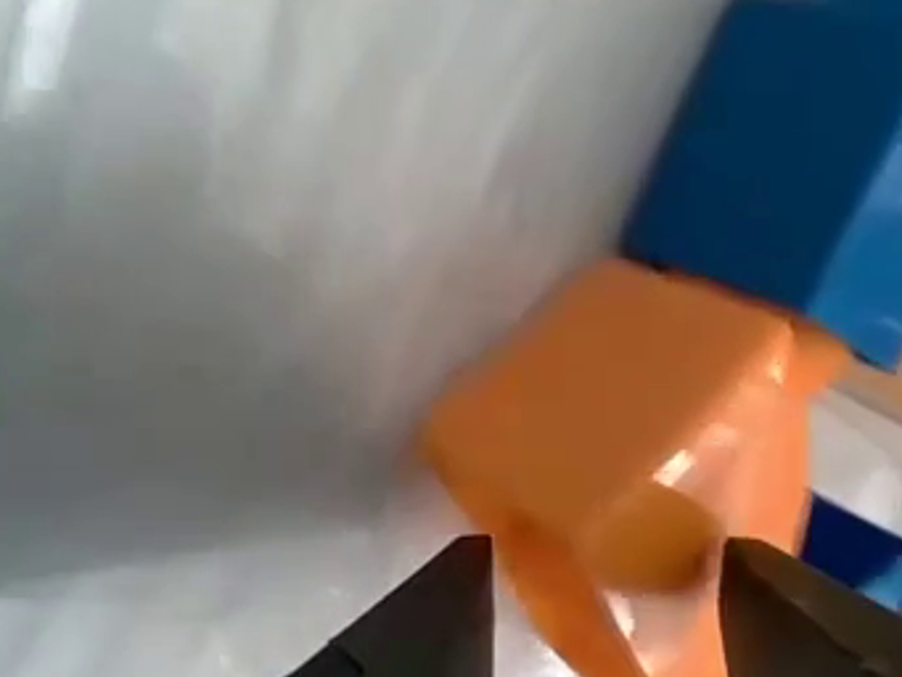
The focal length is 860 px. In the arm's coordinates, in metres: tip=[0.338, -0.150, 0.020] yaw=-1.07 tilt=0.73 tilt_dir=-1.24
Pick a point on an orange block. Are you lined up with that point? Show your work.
Orange block: pixel (636, 479)
Spot straight below the gripper: (595, 584)
Gap right in the picture ≈ -0.004 m
Gap up in the picture ≈ 0.020 m
Picture right, in the arm's axes = (cos(yaw), sin(yaw)) = (cos(-1.07), sin(-1.07)) = (0.480, -0.877)
Picture up, in the arm's axes = (-sin(yaw), cos(yaw)) = (0.877, 0.480)
Move = gap right × picture right + gap up × picture up = -0.004 × (0.480, -0.877) + 0.020 × (0.877, 0.480) = (0.016, 0.013) m
New position = tip + move = (0.338, -0.150) + (0.016, 0.013) = (0.354, -0.137) m
Length of the move = √(0.016² + 0.013²) = 0.021 m
Lined up (within 0.02 m)? 0.021 ≥ 0.02, so no
